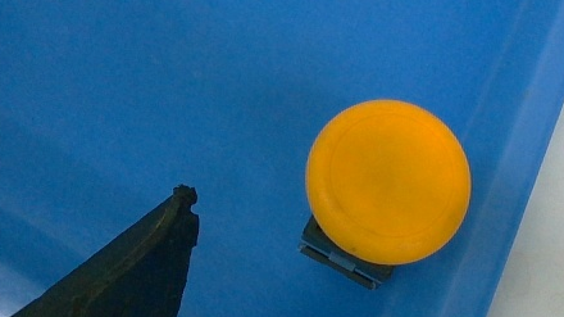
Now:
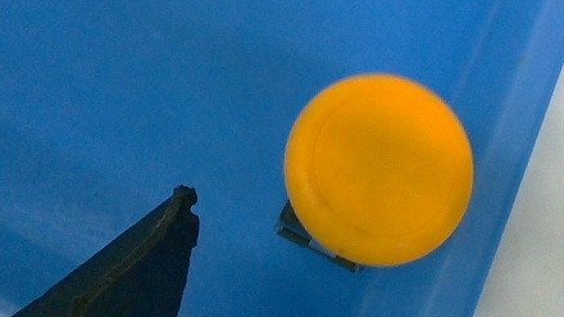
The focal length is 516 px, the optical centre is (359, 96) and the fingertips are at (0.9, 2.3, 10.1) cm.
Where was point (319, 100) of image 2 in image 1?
[336, 120]
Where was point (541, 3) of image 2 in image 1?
[545, 42]
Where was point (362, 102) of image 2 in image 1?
[372, 121]
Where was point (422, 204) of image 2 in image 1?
[424, 210]
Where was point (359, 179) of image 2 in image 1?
[369, 187]
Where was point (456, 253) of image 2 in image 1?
[465, 274]
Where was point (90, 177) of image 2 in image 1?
[135, 201]
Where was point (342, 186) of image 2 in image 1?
[355, 193]
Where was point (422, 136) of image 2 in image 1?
[426, 152]
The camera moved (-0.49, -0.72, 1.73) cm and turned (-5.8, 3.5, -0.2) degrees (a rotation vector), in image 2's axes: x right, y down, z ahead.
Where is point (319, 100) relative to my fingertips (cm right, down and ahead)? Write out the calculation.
In image 1: (336, 120)
Lens distortion: small
Corrected for the turn = (336, 120) rotated by (5.8, -3.5, 0.2) degrees = (304, 68)
Parallax in y = 68 - 100 = -32 px
Pixels from centre = 68 - 96 = -28 px
Depth = (focal length · move down - pixels from centre · move ahead) / parallax = (516 · (-0.72) - (-28) · 1.73) / (-32) = (-371.52 - (-48.44)) / (-32) = -323.08 / (-32) = 10.1 cm
Right of the camera = (x - centre x) · depth / focal length = (319 - 359) · 10.1 / 516 = -0.8 cm
Down from the camera = (y - centre y) · depth / focal length = (100 - 96) · 10.1 / 516 = 0.1 cm
From the fingertips = (right, down, depth) - fingertips = (-0.8, 0.1, 10.1) - (0.9, 2.3, 10.1) = (-1.7, -2.2, 0.0) cm
If I closed now, would that point be between the fingertips? no
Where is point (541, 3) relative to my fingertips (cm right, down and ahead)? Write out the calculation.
In image 1: (545, 42)
Lens distortion: small
Corrected for the turn = (545, 42) rotated by (5.8, -3.5, 0.2) degrees = (513, -9)
Parallax in x = 513 - 541 = -28 px
Pixels from centre = 513 - 359 = 154 px
Depth = (focal length · move right - pixels from centre · move ahead) / parallax = (516 · (-0.49) - 154 · 1.73) / (-28) = (-252.84 - 266.42) / (-28) = -519.26 / (-28) = 18.5 cm
Right of the camera = (x - centre x) · depth / focal length = (541 - 359) · 18.5 / 516 = 6.5 cm
Down from the camera = (y - centre y) · depth / focal length = (3 - 96) · 18.5 / 516 = -3.3 cm
From the fingertips = (right, down, depth) - fingertips = (6.5, -3.3, 18.5) - (0.9, 2.3, 10.1) = (5.6, -5.6, 8.4) cm
If I closed now, would that point be between the fingertips? no
